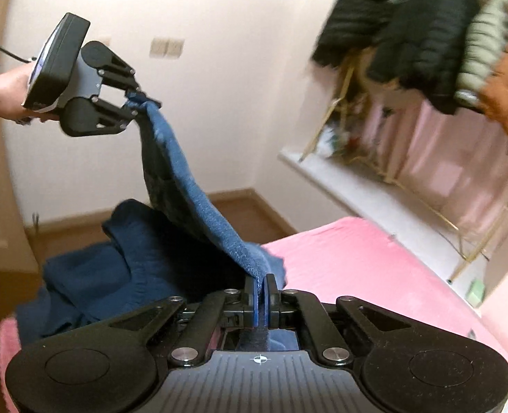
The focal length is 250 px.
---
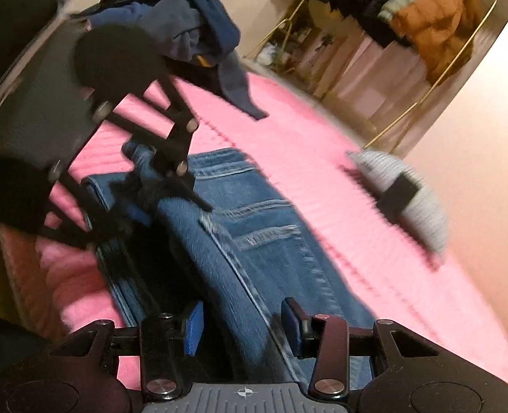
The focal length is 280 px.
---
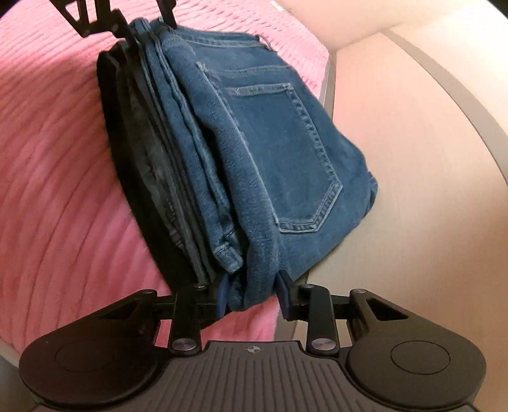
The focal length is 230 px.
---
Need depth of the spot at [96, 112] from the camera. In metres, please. 0.180 meters.
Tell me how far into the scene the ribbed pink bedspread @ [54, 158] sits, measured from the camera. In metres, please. 0.145 meters.
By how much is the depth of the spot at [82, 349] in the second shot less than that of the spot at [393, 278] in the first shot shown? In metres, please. 0.654 meters.
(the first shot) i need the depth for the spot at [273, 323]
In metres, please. 0.090 meters.
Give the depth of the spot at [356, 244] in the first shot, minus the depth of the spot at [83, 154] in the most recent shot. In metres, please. 0.673 meters.
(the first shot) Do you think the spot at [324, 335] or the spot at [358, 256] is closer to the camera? The spot at [324, 335].
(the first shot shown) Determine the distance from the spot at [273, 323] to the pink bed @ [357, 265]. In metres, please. 0.732 meters.
